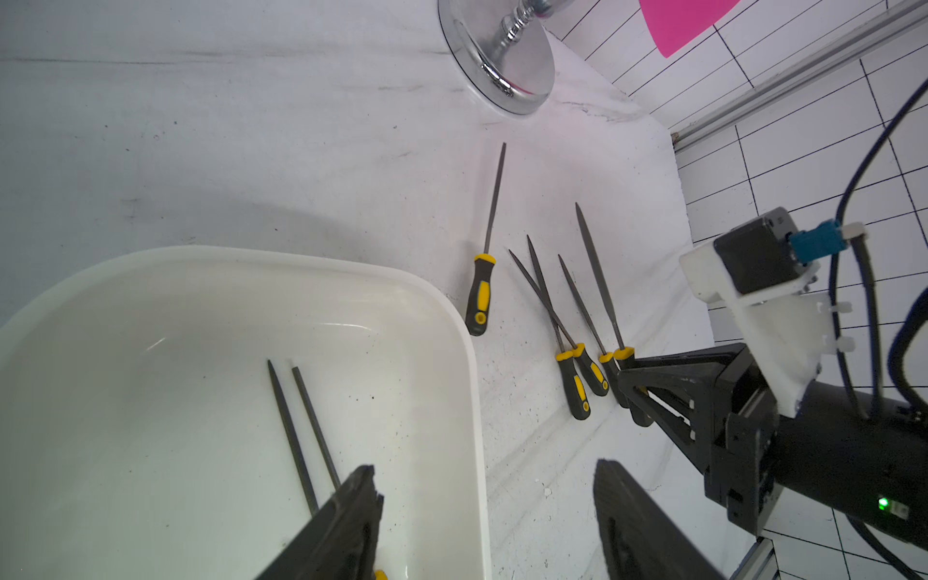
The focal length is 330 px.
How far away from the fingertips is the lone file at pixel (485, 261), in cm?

My estimate: 20.3 cm.

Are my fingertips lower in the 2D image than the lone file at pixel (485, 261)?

Yes.

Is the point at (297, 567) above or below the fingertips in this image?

In the image, the point at (297, 567) is below the fingertips.

